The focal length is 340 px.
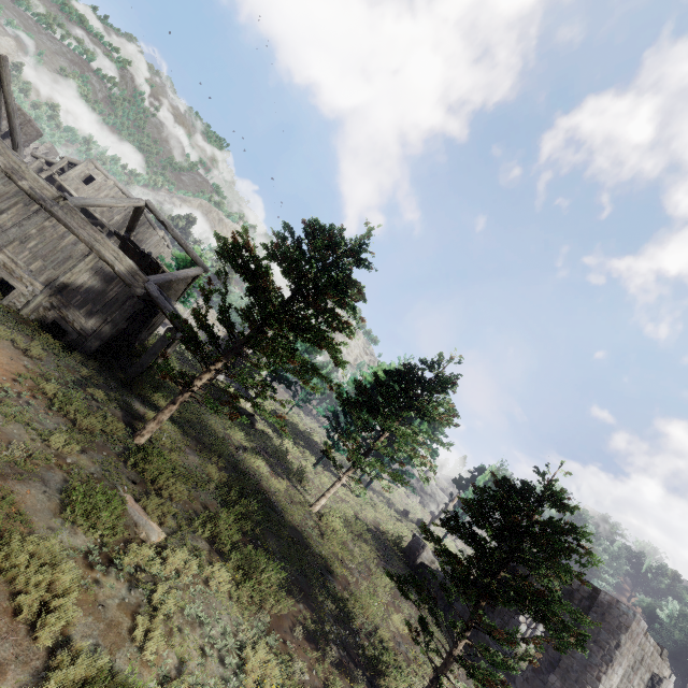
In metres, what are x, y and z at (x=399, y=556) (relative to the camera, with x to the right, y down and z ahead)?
(3.44, 13.19, 21.38)

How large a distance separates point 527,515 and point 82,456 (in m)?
11.7

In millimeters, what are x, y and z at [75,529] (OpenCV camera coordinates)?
(-5162, 3569, 6621)

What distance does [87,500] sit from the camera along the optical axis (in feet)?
22.6

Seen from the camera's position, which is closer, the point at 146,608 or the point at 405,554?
the point at 146,608

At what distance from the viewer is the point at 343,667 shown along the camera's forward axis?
9.19m

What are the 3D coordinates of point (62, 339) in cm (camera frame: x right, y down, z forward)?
(-1148, -20, 1405)

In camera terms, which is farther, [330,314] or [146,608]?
[330,314]

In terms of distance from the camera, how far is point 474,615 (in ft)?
28.8

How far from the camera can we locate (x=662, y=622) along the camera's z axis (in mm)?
46594

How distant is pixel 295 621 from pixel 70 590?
6.10m

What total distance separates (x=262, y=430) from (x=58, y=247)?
16984mm

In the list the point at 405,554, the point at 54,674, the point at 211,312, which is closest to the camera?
the point at 54,674

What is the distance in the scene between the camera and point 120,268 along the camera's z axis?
14852mm

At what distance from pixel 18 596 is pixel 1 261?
45.5 feet

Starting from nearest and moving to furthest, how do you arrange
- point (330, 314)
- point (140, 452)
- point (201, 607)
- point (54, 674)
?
point (54, 674)
point (201, 607)
point (140, 452)
point (330, 314)

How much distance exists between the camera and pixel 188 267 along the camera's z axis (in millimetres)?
32312

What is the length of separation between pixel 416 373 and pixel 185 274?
13857 mm

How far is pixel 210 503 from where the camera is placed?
11094mm

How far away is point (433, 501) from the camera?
52.5m

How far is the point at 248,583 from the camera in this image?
9094 millimetres

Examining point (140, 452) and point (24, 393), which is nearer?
point (24, 393)

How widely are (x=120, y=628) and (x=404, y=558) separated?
63.0 feet
